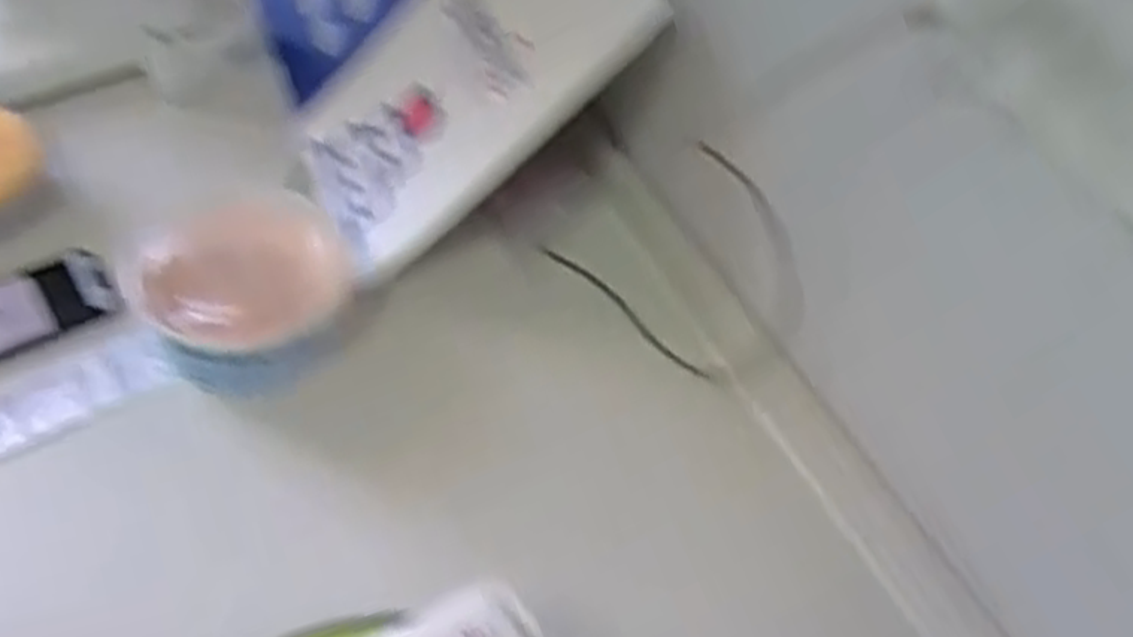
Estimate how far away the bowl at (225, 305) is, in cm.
85.5
